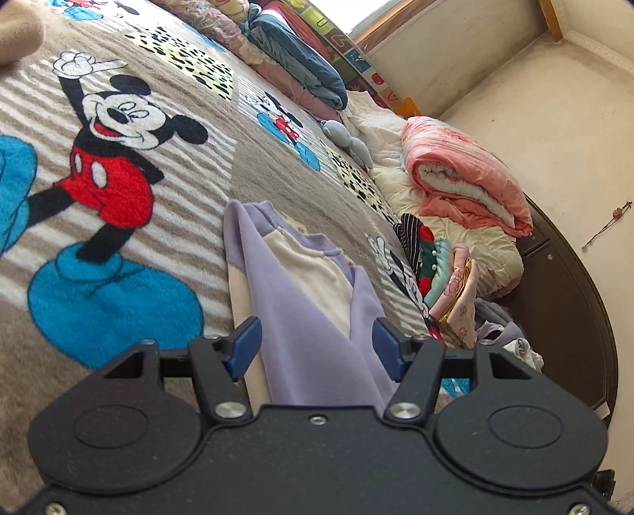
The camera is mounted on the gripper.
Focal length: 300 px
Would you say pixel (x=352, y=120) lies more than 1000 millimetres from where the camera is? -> yes
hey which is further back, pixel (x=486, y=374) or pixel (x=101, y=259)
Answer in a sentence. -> Comparing how far pixel (x=486, y=374) and pixel (x=101, y=259) are from the camera, the farther is pixel (x=101, y=259).
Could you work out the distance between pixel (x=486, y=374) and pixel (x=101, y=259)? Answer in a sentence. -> The straight-line distance between pixel (x=486, y=374) and pixel (x=101, y=259) is 194 millimetres.
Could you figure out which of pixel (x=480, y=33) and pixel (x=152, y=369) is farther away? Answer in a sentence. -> Seen from the camera, of pixel (x=480, y=33) and pixel (x=152, y=369) the further one is pixel (x=480, y=33).
